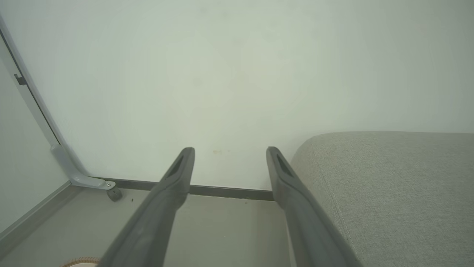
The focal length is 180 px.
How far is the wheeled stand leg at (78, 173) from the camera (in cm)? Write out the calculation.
Real size ≈ 30.1 cm
Edges: (54, 157), (117, 200)
Size in the image = √((117 − 54)² + (200 − 157)²) = 76 px
Depth = focal length × real size / size in the image = 180 × 30.1 / 76 = 71.3 cm
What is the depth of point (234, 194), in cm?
71.4
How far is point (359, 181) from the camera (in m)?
0.292
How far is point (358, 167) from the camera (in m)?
0.318
